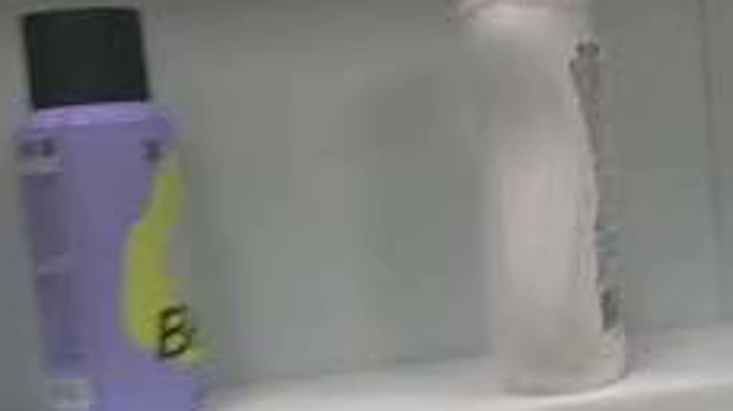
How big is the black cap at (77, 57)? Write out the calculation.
Physical span ~ 3.1 cm
Opposite edges: (25, 62), (143, 51)
Span in pixels = sqrt((143 - 25)**2 + (62 - 51)**2) = 119 px
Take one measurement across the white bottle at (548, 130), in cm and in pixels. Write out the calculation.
Physical span ~ 3.4 cm
Opposite edges: (481, 137), (602, 126)
Span in pixels = sqrt((602 - 481)**2 + (137 - 126)**2) = 121 px
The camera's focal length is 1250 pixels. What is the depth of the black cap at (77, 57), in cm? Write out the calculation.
Distance = focal length * physical span / span in pixels = 1250 * 3.1 / 119 = 32.6 cm
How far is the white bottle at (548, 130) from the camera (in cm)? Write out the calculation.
Distance = focal length * physical span / span in pixels = 1250 * 3.4 / 121 = 35.1 cm
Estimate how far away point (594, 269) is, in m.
0.352
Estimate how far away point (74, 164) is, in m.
0.335
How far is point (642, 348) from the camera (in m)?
0.407
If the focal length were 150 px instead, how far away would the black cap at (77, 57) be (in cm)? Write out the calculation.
Distance = focal length * physical span / span in pixels = 150 * 3.1 / 119 = 3.9 cm
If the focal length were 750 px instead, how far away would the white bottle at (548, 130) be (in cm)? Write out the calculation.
Distance = focal length * physical span / span in pixels = 750 * 3.4 / 121 = 21.1 cm
